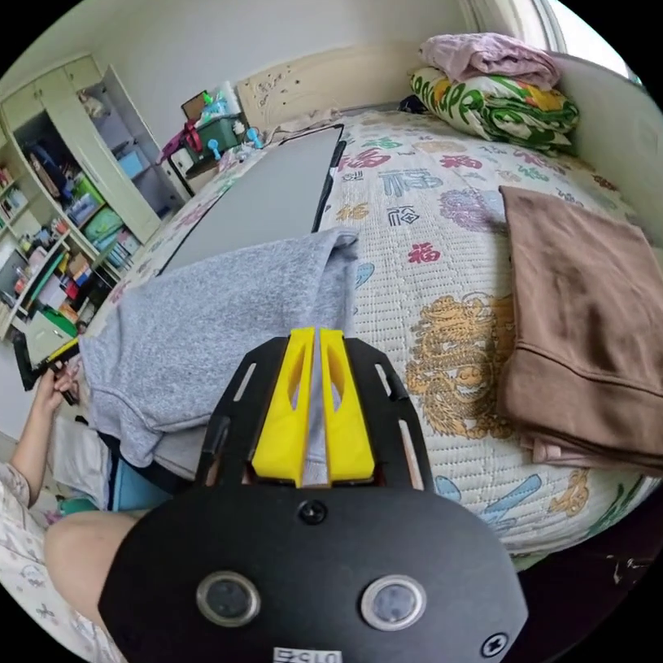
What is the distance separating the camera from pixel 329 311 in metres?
0.49

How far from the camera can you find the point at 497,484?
25.6 cm

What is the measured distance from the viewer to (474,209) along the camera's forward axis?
1.944 ft

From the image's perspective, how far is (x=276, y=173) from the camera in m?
1.15

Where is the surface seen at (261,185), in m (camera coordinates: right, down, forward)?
(-0.368, -0.810, 1.093)

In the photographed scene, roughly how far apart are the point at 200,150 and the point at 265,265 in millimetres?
3669

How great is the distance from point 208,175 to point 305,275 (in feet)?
10.78

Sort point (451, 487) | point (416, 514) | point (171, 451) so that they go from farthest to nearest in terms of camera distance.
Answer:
point (171, 451), point (451, 487), point (416, 514)

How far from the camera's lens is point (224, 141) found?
2.40 meters

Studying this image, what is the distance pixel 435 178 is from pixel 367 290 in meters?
0.65

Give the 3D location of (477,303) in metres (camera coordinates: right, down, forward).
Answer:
(0.297, -0.057, 0.418)

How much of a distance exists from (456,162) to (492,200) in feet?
1.33

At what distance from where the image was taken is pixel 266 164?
4.638ft

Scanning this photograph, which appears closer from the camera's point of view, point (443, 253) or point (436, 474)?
point (436, 474)

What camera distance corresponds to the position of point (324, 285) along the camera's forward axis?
1.749ft

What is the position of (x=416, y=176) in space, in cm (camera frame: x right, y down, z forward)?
(35.0, -61.3, 77.9)

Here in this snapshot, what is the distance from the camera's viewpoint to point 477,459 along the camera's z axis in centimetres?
28.4

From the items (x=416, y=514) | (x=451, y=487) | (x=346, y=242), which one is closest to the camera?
(x=416, y=514)

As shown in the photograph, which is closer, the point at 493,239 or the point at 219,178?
the point at 493,239

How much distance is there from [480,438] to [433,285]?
31.8cm

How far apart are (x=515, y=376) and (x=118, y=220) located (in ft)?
16.11

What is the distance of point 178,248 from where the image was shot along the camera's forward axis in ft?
3.18

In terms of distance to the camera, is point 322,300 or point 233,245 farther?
point 233,245
